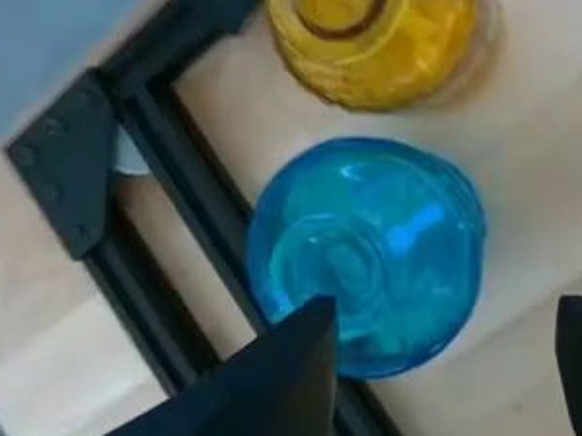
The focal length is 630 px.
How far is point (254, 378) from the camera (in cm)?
7.3
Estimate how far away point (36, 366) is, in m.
0.320
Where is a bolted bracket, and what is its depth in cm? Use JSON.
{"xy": [59, 152], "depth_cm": 26.8}
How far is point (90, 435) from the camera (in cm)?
31.5
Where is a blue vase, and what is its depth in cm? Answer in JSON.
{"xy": [366, 234], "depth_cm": 17.1}
